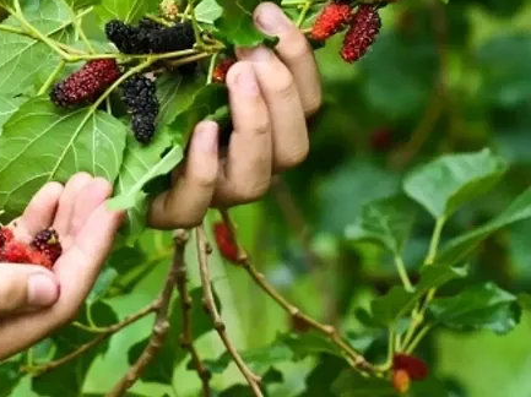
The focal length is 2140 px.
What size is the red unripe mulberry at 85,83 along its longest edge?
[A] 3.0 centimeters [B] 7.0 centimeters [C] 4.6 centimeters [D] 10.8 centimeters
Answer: A
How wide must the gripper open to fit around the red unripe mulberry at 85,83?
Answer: 1.3 centimeters
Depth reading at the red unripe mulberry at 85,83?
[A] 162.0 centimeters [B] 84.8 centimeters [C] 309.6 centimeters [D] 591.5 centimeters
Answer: B
